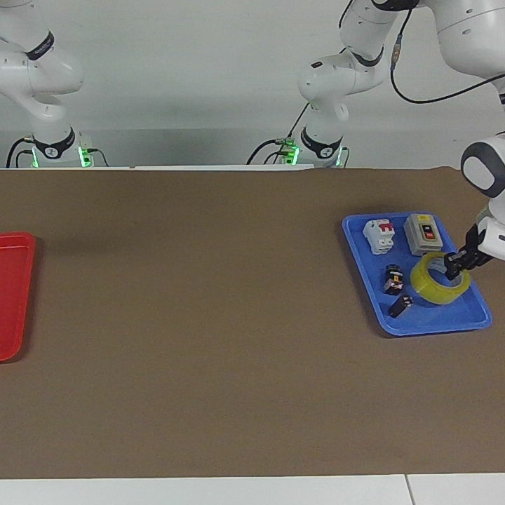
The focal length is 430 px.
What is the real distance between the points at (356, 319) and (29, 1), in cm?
102.2
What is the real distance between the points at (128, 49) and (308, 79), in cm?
78.2
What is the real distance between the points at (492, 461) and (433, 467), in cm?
11.8
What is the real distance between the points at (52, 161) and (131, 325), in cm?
63.4
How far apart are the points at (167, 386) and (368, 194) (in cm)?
76.6
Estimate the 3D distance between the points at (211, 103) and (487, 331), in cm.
129.0
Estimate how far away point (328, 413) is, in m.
0.854
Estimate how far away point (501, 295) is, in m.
1.023
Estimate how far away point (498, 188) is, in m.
0.776
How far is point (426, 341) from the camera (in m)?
0.944
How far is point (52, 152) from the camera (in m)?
1.276
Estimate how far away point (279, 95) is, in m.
1.773
